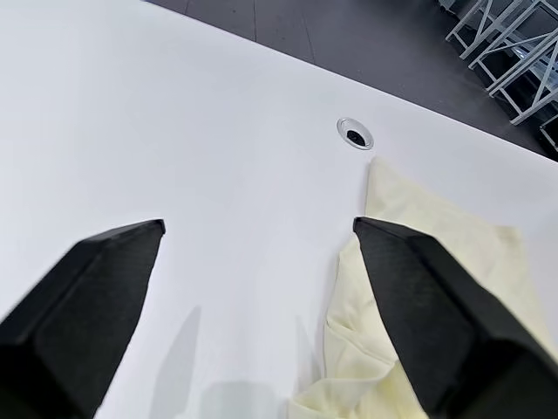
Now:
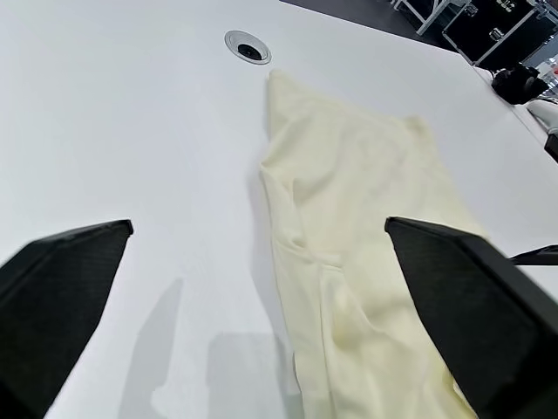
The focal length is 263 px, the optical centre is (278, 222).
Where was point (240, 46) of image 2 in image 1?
[348, 132]
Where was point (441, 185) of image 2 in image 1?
[528, 308]
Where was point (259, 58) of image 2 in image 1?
[363, 143]
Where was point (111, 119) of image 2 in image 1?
[243, 180]
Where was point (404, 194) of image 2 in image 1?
hidden
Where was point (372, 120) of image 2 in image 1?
[462, 221]
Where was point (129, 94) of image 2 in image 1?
[260, 162]
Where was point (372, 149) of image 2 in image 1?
[459, 251]
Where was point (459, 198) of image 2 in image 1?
[546, 327]
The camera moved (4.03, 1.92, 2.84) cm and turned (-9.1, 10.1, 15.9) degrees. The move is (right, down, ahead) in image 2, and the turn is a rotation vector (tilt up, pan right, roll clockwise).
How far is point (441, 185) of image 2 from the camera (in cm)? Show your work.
Same point in image 1: (528, 308)
Lens distortion: small
With the camera's turn undone = (528, 308) rotated by (9.1, -10.1, -15.9) degrees = (455, 201)
Shift in y = 201 − 185 = 16 px
Pixels from centre = 201 − 222 = -21 px
Depth = (focal length × move down − pixels from centre × move ahead) / shift = (263 × 1.92 − (-21) × 2.84) / 16 = (504.96 − (-59.64)) / 16 = 564.6 / 16 = 35.3 cm
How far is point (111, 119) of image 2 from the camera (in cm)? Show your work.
Same point in image 1: (243, 180)
Lens distortion: small
With the camera's turn undone = (243, 180) rotated by (9.1, -10.1, -15.9) degrees = (175, 152)
Shift in x = 175 − 111 = 64 px
Pixels from centre = 175 − 278 = -103 px
Depth = (focal length × move right − pixels from centre × move ahead) / shift = (263 × 4.03 − (-103) × 2.84) / 64 = (1059.89 − (-292.52)) / 64 = 1352.41 / 64 = 21.1 cm
